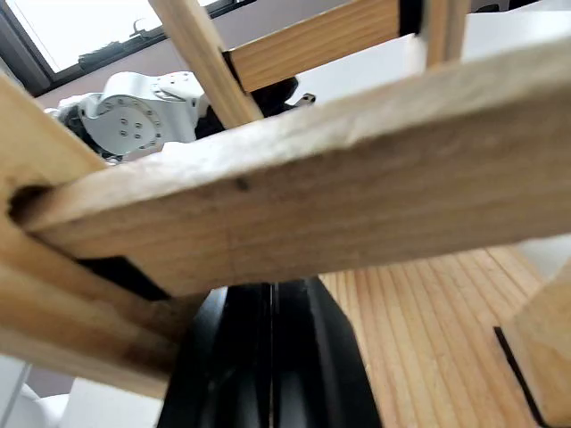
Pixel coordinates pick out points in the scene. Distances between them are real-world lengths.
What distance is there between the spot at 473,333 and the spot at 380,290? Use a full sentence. Measured in 3D, the distance from the spot at 473,333 to the spot at 380,290 is 5.3 cm.
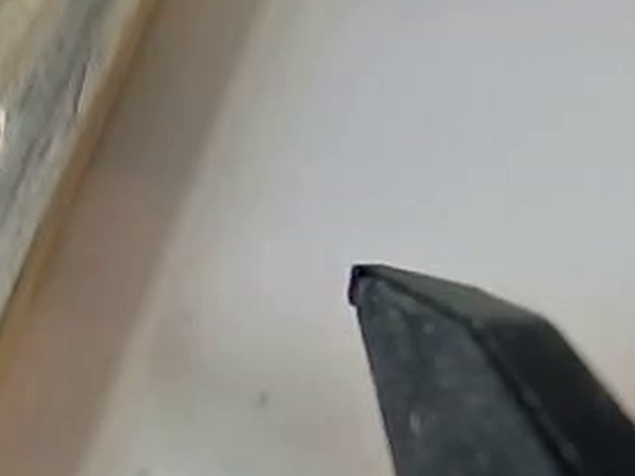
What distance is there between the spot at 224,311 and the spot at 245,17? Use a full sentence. Measured in 3D, the distance from the spot at 224,311 to the spot at 245,17 is 6.2 cm.
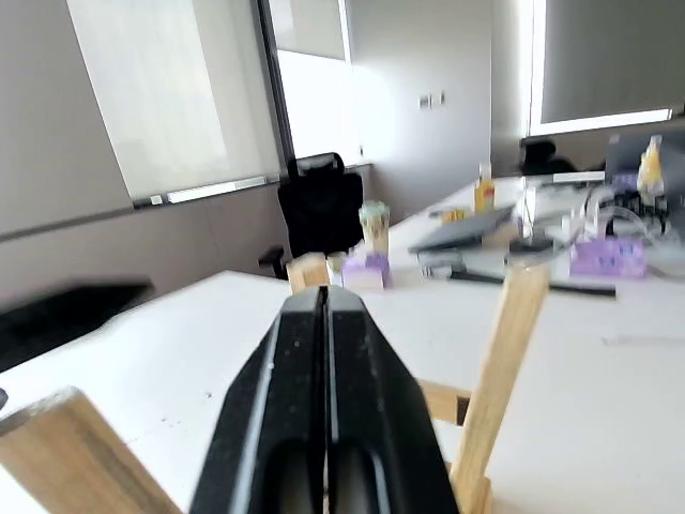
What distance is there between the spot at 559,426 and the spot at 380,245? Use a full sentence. Measured in 3D, the distance from the spot at 559,426 to the spot at 380,245 is 64.4 cm.
